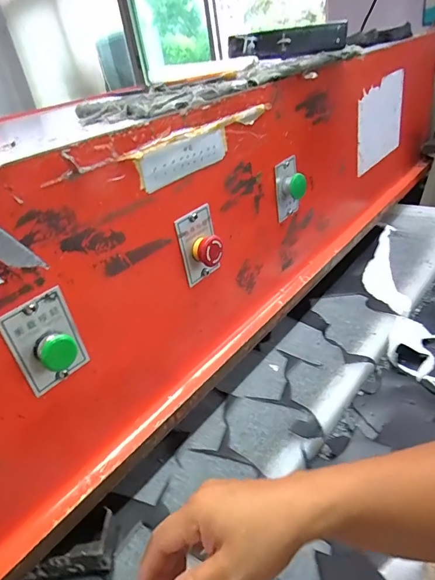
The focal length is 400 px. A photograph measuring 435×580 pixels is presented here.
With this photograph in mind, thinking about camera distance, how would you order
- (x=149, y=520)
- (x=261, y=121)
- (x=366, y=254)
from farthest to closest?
(x=366, y=254) → (x=261, y=121) → (x=149, y=520)

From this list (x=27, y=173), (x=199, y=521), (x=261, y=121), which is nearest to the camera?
(x=199, y=521)

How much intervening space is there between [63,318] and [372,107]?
0.716 m

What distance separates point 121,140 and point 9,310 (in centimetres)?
18.5

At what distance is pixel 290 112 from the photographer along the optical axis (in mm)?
578

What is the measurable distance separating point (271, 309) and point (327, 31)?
0.395 meters

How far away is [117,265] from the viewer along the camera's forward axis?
1.356 feet

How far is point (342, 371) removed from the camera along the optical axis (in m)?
0.607

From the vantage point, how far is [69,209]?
35.3 centimetres

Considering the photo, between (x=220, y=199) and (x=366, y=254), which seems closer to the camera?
(x=220, y=199)

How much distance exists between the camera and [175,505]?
0.469 m

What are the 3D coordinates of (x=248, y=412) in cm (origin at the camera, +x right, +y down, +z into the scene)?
(4.4, 17.4, 56.6)

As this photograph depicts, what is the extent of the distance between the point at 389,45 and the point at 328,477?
32.74 inches

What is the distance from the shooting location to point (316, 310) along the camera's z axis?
0.743 meters

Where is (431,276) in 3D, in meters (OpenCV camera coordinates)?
(0.432, -0.028, 0.806)

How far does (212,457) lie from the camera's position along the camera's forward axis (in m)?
0.512

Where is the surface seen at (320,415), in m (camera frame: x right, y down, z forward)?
(0.141, 0.172, 0.546)

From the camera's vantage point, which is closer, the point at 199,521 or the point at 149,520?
the point at 199,521

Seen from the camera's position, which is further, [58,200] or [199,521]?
[58,200]

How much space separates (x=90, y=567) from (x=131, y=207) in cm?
37.3

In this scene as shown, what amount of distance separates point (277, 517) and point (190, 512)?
0.208 ft

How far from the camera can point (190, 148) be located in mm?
446

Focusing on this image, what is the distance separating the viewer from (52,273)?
35.6 cm
